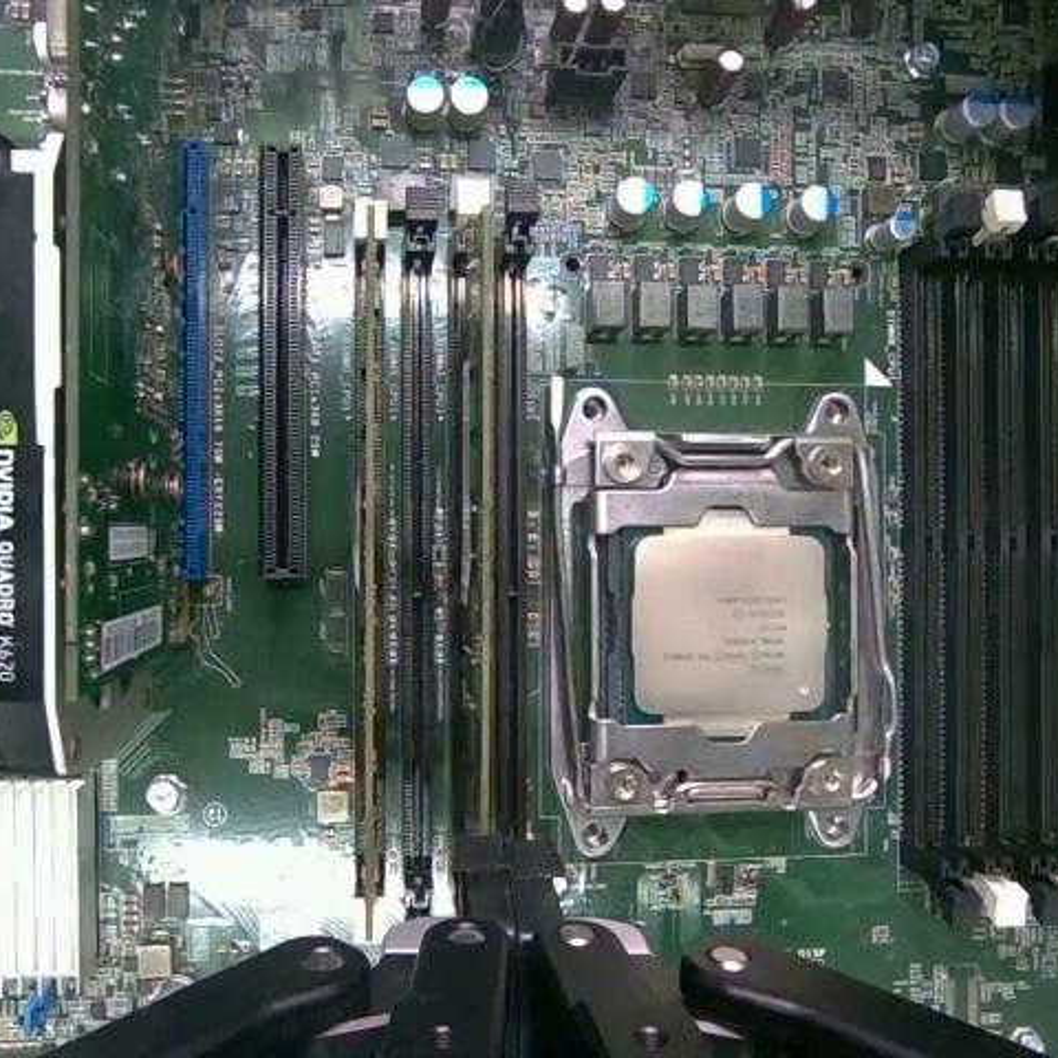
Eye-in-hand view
What's the actual width across the processor? (Unit: inches) 1.7
What is the distance between the camera and the end latches? (Unit: inches) 6.8
